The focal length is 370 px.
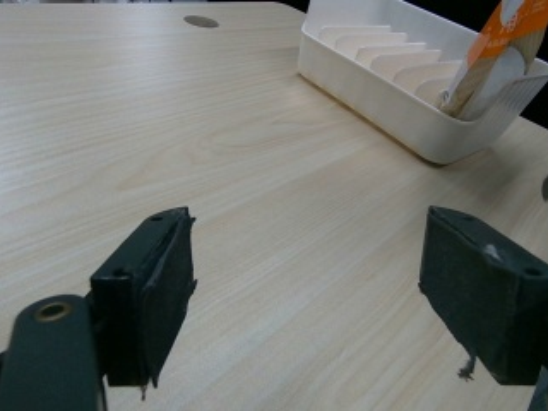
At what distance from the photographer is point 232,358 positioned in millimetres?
172

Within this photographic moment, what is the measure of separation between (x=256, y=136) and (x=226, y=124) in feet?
0.09

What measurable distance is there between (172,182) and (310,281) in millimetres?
116

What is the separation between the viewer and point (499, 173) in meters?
0.37

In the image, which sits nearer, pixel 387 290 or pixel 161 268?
pixel 161 268

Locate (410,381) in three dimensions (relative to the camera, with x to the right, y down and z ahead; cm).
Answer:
(6.7, 8.7, 18.1)

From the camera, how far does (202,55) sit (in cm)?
43.1

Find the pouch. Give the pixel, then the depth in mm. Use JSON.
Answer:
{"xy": [507, 40], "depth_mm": 276}

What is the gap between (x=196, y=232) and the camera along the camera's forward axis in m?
0.23

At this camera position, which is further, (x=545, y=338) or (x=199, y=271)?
(x=199, y=271)

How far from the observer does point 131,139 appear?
28.1cm

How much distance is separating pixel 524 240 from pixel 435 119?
0.12m

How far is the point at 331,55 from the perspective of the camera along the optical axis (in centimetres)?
38.7

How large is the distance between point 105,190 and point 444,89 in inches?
12.09

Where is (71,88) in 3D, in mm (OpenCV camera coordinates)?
(-172, -100, 317)

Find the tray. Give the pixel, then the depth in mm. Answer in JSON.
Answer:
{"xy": [394, 103], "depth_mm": 348}

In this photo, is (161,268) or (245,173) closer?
(161,268)

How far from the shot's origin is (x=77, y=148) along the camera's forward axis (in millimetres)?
260

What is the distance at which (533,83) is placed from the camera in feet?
1.07
